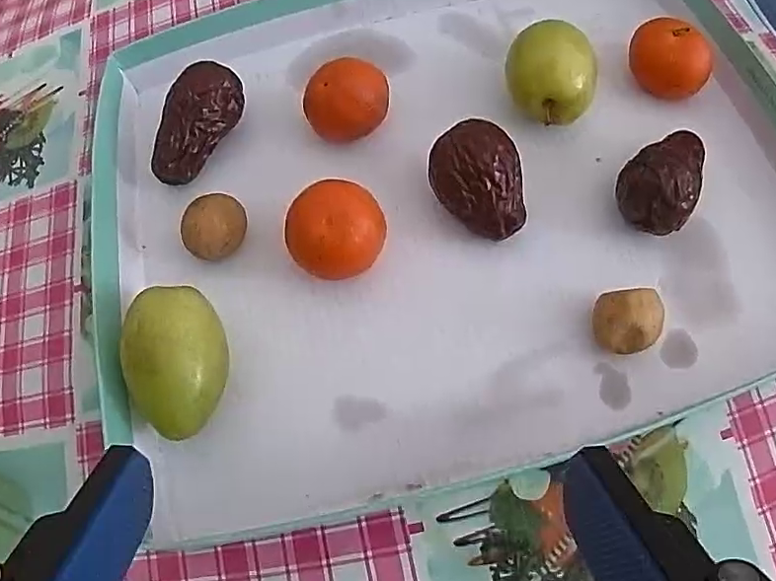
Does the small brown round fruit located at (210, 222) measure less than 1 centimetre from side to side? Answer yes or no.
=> no
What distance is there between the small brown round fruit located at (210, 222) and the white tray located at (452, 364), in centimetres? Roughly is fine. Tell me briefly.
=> Around 10 centimetres.
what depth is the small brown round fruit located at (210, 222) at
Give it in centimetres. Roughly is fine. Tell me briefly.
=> Maybe 22 centimetres.
